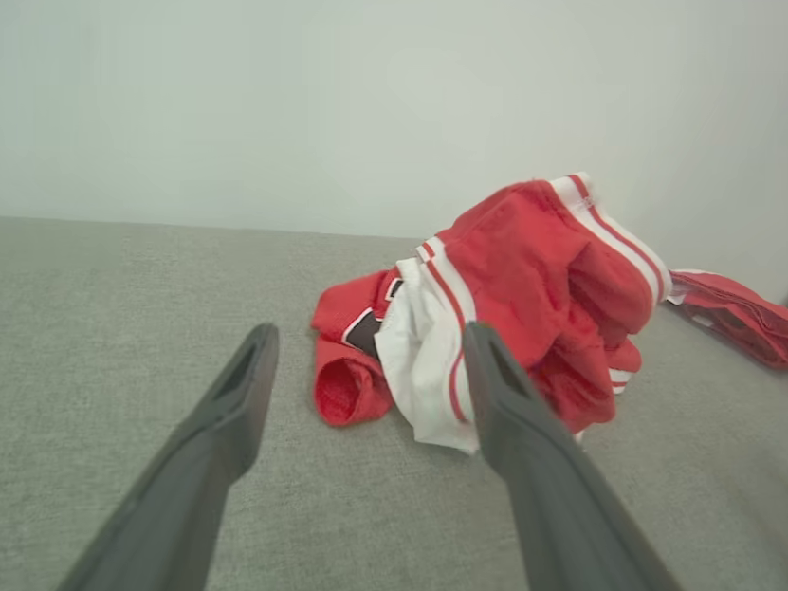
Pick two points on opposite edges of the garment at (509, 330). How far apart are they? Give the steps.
Physical span: about 16.8 cm
Edges: (351, 423), (649, 249)
Span in pixels = sqrt((649 - 351)^2 + (423 - 249)^2) = 345 px
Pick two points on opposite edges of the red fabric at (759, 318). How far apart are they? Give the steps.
Physical span: about 4.8 cm
Edges: (743, 349), (768, 302)
Span in pixels = sqrt((768 - 743)^2 + (349 - 302)^2) = 53 px
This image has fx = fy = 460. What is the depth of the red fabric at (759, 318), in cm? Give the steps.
Distance = focal length * physical span / span in pixels = 460 * 4.8 / 53 = 41.7 cm
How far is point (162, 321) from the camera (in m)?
0.270
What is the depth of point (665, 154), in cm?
76.2
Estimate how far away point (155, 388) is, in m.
0.225
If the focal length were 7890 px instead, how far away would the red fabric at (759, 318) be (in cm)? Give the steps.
Distance = focal length * physical span / span in pixels = 7890 * 4.8 / 53 = 714.6 cm
